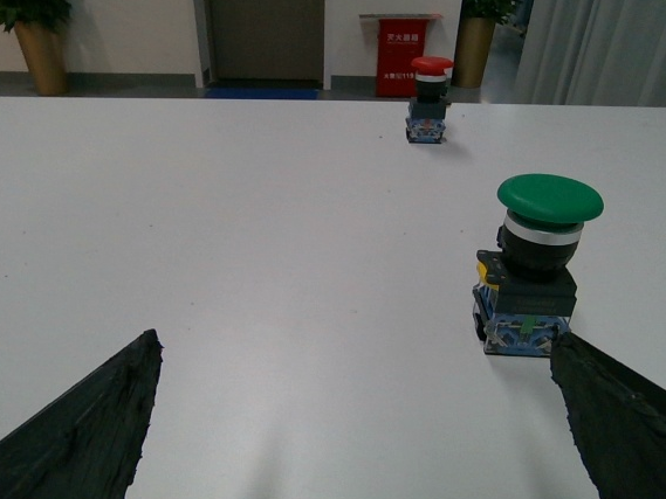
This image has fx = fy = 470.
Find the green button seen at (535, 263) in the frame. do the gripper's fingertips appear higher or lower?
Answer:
lower
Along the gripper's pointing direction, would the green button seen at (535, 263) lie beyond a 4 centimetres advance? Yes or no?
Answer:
yes
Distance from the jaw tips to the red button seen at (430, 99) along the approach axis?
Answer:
about 36.6 centimetres
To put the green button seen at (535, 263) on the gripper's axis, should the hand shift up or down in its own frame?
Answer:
down
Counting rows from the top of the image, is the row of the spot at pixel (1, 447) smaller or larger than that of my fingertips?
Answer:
larger
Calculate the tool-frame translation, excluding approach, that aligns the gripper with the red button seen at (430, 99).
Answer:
right by 10.2 centimetres and down by 3.4 centimetres
